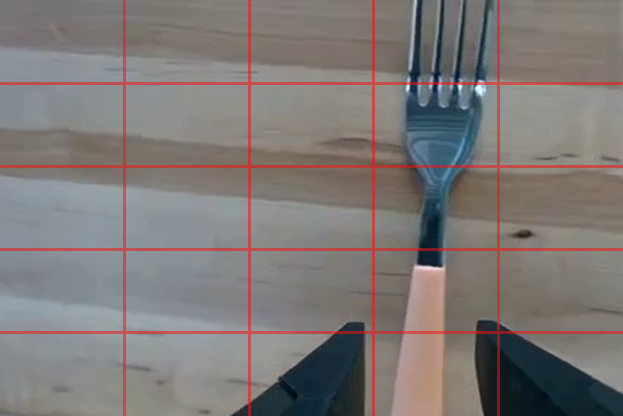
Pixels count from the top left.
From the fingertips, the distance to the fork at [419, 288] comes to 47 mm.
